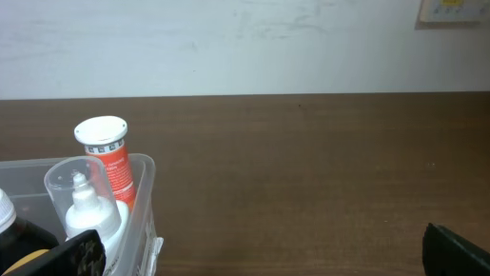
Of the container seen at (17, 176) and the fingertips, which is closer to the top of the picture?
The container seen at (17, 176).
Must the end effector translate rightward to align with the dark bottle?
Nope.
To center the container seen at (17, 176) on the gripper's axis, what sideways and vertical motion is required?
Left by 0.199 meters; down by 0.070 meters.
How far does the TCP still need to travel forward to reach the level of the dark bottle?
About 0.078 meters.
